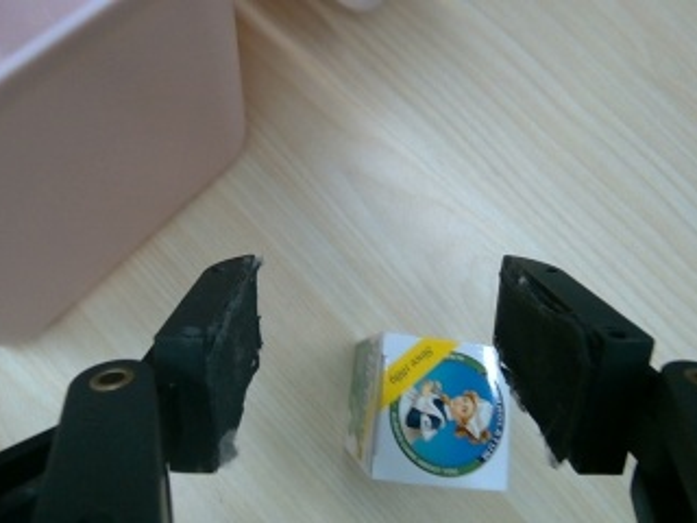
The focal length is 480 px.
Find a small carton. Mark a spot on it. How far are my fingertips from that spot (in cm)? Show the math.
Where the fingertips would meet: pixel (374, 288), depth: about 11.2 cm
Small carton: pixel (428, 386), depth: about 15.1 cm
Ahead = object depth - fingertip depth = 15.1 - 11.2 = 3.9 cm
Right of the fingertips: about 2.0 cm
Down from the fingertips: about 3.4 cm
Total distance = sqrt(ahead^2 + right^2 + down^2) = sqrt(3.9^2 + 2.0^2 + 3.4^2) = 5.5 cm
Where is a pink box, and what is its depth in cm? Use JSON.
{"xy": [59, 112], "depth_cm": 11.1}
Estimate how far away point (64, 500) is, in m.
0.048
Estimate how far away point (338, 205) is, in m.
0.228
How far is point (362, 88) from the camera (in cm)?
24.3
